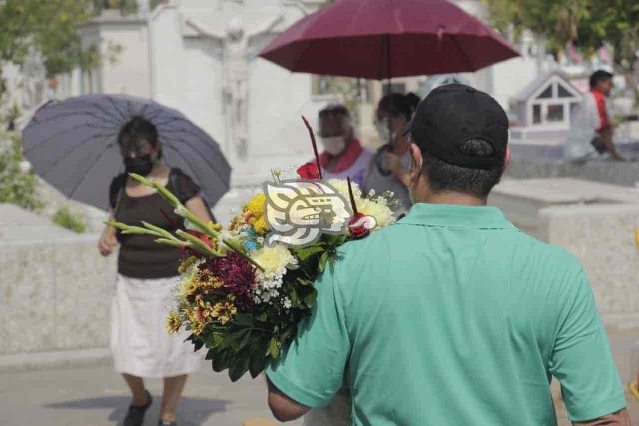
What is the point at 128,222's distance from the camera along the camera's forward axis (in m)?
9.50

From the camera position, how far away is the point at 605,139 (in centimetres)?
2534

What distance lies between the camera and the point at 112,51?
3041 cm

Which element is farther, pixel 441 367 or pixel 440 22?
pixel 440 22

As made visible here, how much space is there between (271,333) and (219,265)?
20cm

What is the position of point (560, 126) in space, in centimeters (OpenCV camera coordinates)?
(493, -177, 3841)

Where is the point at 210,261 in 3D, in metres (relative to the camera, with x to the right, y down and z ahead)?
(-0.25, 0.11, 4.34)

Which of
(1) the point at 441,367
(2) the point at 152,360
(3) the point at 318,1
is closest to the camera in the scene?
(1) the point at 441,367

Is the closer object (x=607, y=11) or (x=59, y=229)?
(x=59, y=229)

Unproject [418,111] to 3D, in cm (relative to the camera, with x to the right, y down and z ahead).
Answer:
(22, -22, 412)

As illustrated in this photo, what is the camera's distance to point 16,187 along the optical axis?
19992 mm

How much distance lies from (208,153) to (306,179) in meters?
6.22

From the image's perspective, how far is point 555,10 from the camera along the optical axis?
33.4 m

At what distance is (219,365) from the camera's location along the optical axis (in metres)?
4.36

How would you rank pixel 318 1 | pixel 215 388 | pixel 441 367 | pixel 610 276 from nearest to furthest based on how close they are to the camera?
pixel 441 367 → pixel 215 388 → pixel 610 276 → pixel 318 1

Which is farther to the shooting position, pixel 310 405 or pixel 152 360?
pixel 152 360

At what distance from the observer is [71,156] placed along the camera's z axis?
10.8 m

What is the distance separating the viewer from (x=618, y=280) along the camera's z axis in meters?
13.4

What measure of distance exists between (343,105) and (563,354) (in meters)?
8.13

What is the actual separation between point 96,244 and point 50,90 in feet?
135

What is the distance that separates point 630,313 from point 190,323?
9.37m

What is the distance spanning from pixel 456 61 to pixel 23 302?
124 inches

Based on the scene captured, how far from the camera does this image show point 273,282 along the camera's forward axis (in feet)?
13.6
